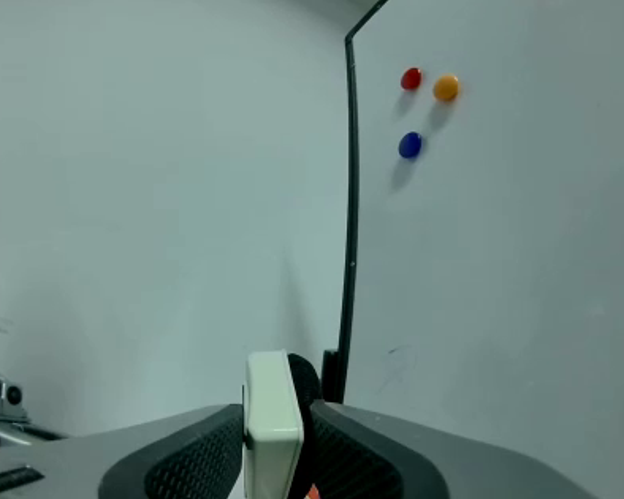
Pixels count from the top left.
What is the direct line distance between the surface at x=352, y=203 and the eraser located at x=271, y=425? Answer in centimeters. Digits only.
29.0
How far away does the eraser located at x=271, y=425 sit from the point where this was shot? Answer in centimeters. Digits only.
8.5
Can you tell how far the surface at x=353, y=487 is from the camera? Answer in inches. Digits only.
2.5
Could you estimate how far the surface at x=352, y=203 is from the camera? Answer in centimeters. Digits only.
33.0
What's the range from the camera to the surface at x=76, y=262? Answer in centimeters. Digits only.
43.8
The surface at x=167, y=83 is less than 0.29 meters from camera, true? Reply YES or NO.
NO
